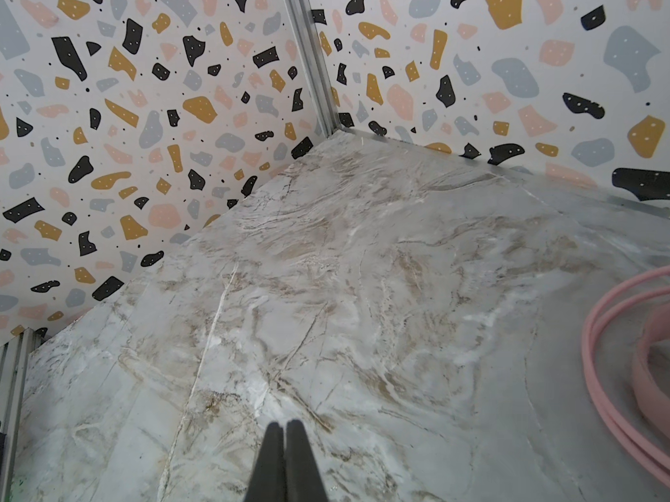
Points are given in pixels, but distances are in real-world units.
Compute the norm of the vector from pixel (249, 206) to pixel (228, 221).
4.9 cm
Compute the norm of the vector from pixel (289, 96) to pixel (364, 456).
63.4 cm
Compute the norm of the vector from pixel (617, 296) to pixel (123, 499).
49.5 cm
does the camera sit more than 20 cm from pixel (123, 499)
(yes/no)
yes
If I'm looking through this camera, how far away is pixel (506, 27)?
41.4 cm
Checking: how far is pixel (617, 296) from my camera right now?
33.4 cm
